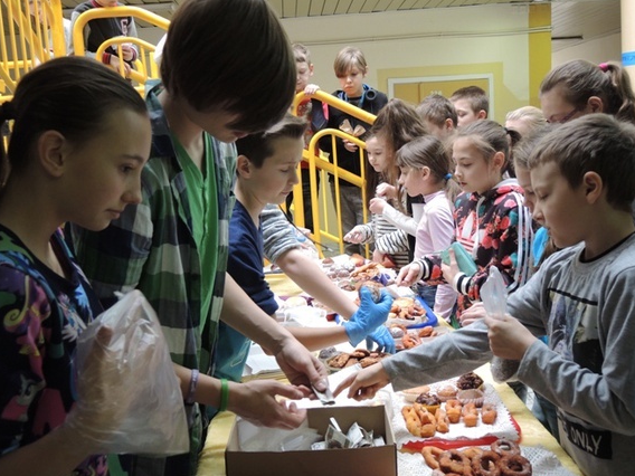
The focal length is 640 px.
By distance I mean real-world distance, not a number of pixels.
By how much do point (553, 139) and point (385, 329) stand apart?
96 cm

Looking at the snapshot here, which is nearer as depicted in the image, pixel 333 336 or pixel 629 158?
pixel 629 158

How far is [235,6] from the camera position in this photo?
3.72ft

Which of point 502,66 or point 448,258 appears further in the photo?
point 502,66

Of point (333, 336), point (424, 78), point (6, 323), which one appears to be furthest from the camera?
point (424, 78)

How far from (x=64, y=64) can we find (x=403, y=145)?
306 cm

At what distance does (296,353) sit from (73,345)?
31.3 inches

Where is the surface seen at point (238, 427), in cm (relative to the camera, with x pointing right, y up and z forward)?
(-18, -43, 146)

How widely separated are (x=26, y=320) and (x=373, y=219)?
12.5ft

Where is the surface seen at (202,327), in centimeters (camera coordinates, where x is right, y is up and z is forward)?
(-26, -20, 144)

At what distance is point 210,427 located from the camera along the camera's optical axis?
1.69m

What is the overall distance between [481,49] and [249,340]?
914cm

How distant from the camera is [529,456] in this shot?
1430 millimetres

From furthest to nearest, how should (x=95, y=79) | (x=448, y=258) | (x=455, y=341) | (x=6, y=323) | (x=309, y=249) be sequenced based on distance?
(x=309, y=249), (x=448, y=258), (x=455, y=341), (x=95, y=79), (x=6, y=323)

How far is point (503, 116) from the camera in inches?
396

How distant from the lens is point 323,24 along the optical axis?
32.3 feet

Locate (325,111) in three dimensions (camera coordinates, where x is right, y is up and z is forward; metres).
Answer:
(0.07, 1.13, 5.76)

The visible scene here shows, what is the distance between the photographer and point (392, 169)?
4.24 metres

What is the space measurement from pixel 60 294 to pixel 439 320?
73.2 inches

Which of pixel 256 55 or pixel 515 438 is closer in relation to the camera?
pixel 256 55

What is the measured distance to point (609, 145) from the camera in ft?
4.58

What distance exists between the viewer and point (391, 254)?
410cm

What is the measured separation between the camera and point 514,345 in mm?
1359
